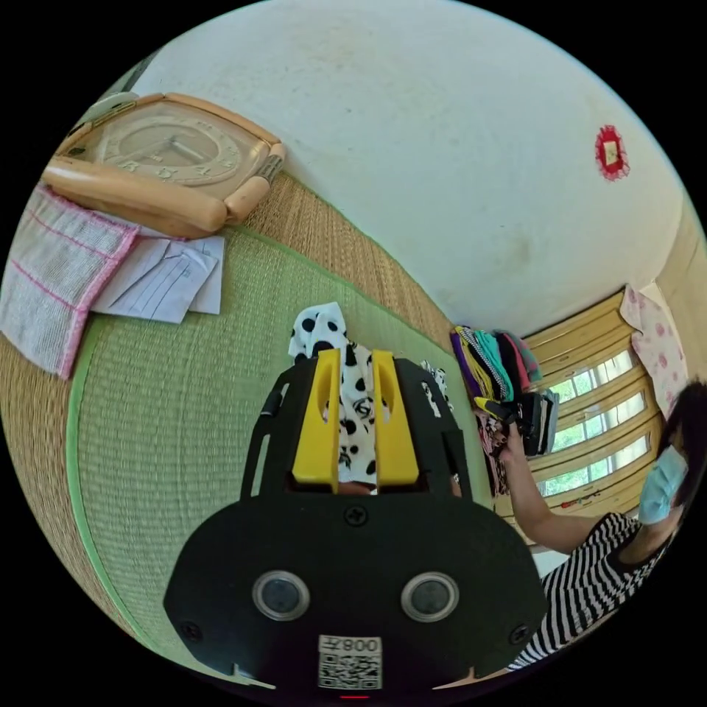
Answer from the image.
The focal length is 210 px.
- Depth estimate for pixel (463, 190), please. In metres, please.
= 0.427
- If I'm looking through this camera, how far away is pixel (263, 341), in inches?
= 9.3
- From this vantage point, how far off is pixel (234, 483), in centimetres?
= 15.8
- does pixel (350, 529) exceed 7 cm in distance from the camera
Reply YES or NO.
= NO.
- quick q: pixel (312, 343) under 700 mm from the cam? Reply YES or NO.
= YES.
